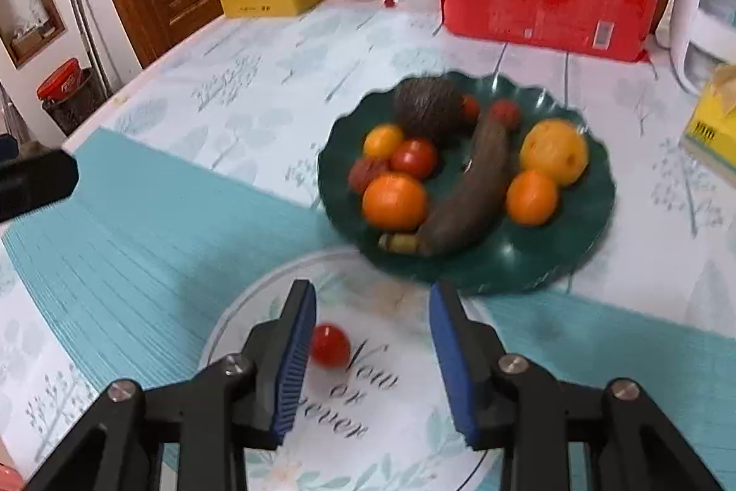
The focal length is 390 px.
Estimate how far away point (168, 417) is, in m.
0.06
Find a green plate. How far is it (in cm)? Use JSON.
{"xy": [516, 258], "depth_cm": 25.0}
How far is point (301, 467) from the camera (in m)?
0.18
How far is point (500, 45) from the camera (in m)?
0.46
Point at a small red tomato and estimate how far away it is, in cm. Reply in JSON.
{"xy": [414, 158], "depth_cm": 29.7}
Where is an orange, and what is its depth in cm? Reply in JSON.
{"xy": [554, 146], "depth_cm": 26.1}
